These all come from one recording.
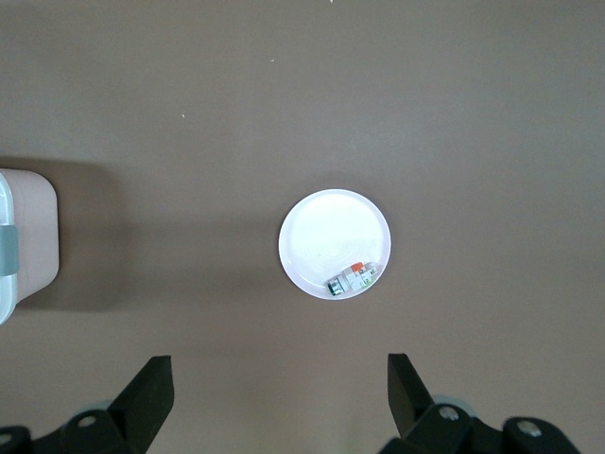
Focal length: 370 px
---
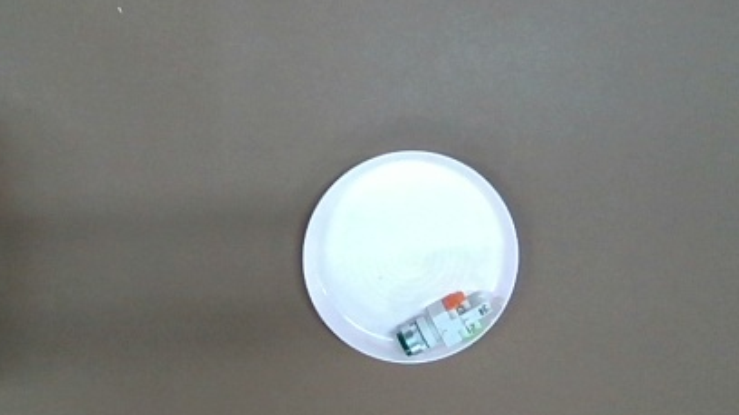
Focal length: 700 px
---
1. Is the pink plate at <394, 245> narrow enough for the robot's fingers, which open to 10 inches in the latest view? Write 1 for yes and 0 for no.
1
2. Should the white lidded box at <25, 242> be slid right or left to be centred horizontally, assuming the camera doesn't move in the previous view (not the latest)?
right
